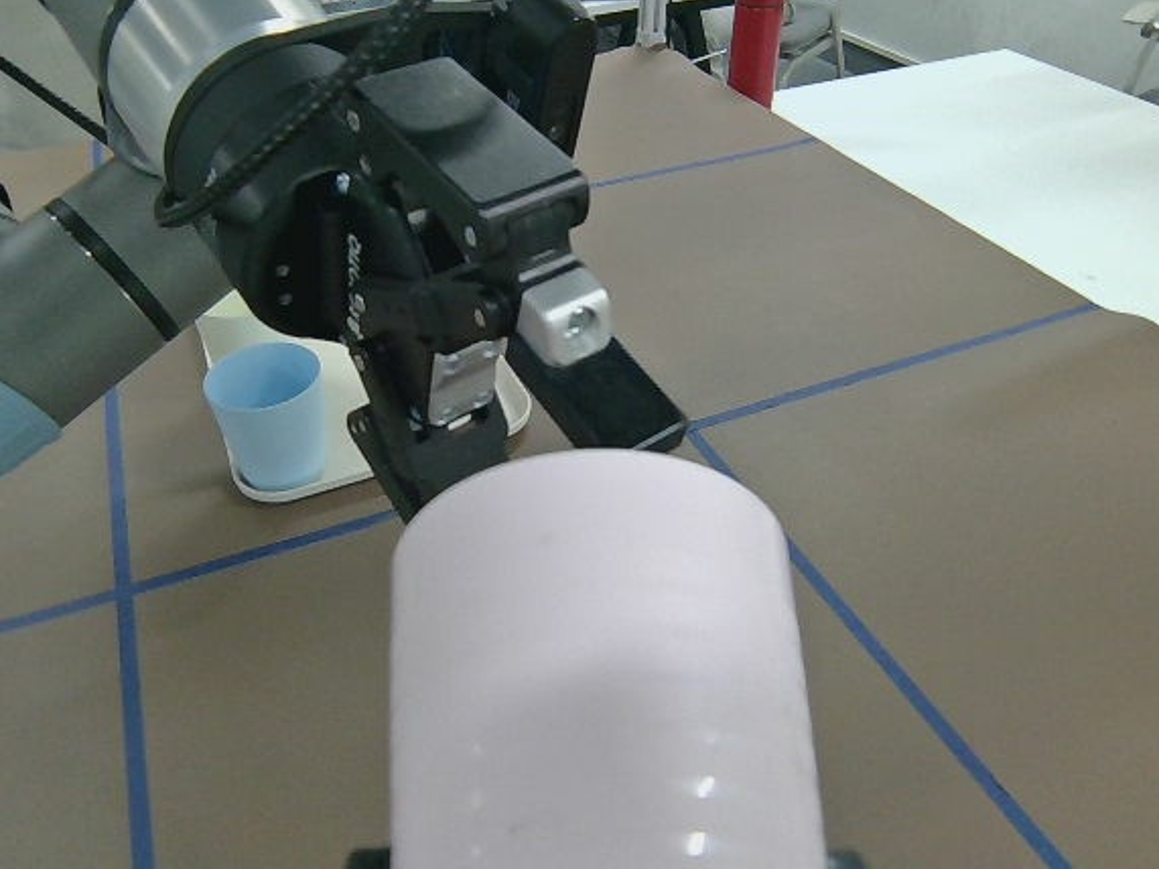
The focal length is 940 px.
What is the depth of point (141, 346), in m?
0.396
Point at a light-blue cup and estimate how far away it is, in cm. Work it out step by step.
Position in the image: (264, 396)
Endpoints: (258, 344), (273, 489)
Apparent span = sqrt((273 - 258)^2 + (489 - 344)^2) = 146 px
Actual span: about 10.2 cm
Distance from the camera = focal length * actual span / apparent span = 940 * 10.2 / 146 = 65.7 cm
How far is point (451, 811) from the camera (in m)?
0.136
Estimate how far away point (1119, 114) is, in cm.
139.3
